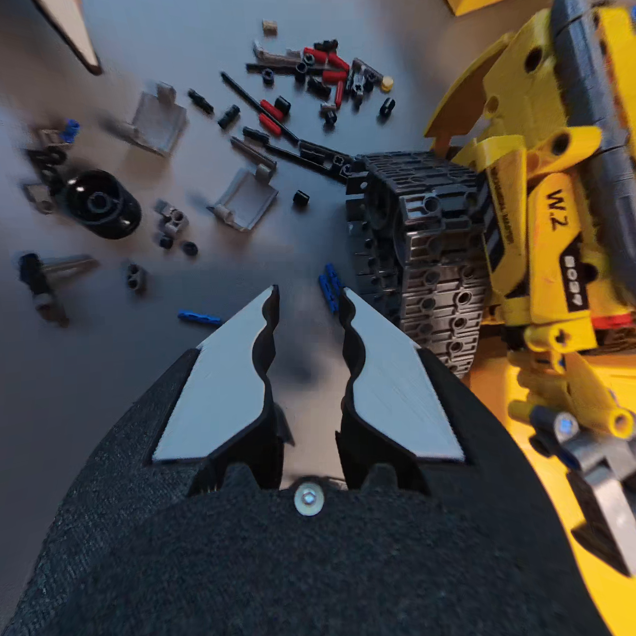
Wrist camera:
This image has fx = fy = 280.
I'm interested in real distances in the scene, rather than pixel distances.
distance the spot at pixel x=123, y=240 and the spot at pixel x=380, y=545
Approx. 18.8 centimeters

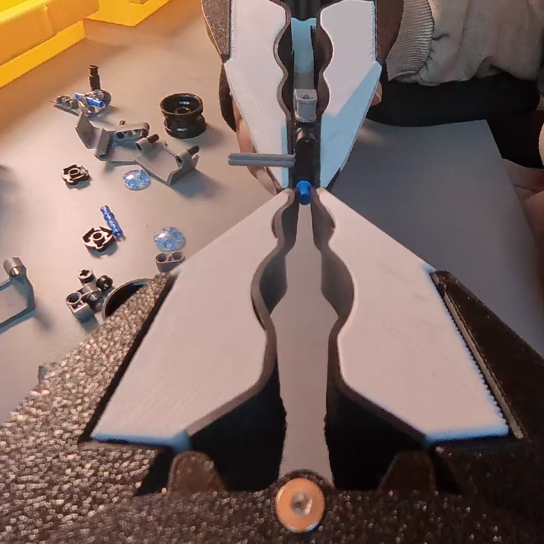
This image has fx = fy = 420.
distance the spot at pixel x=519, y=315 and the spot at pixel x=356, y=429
Approx. 18.5 centimeters

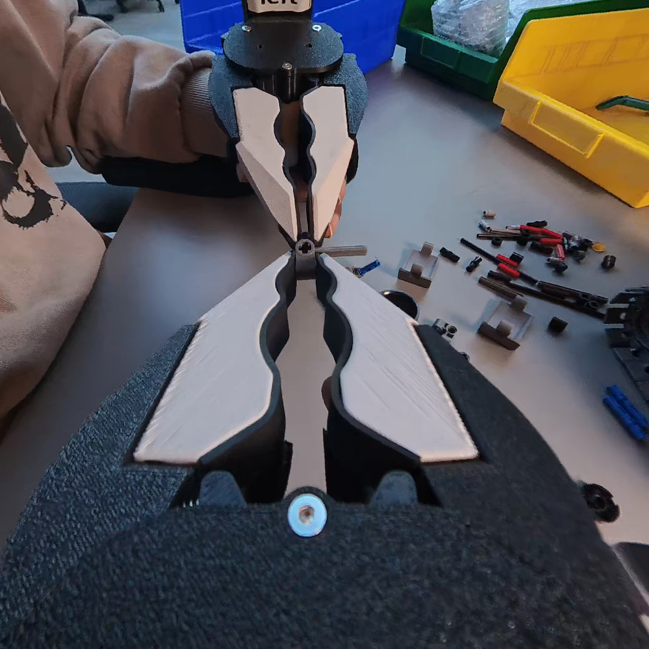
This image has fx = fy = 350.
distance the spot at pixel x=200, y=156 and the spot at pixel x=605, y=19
Approx. 46.7 centimeters

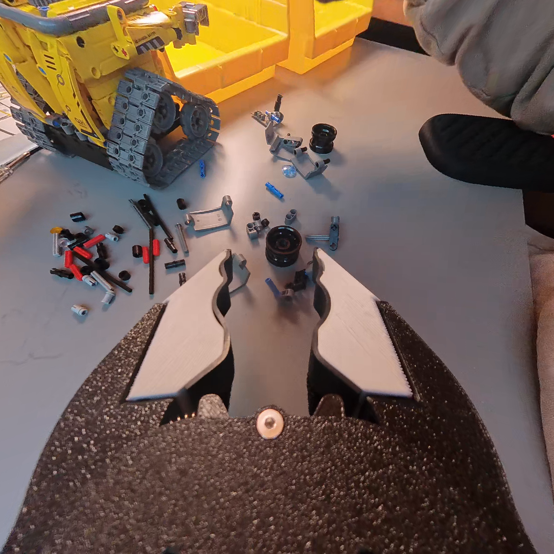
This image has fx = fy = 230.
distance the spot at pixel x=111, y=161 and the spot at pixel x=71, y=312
Approx. 13.8 centimeters

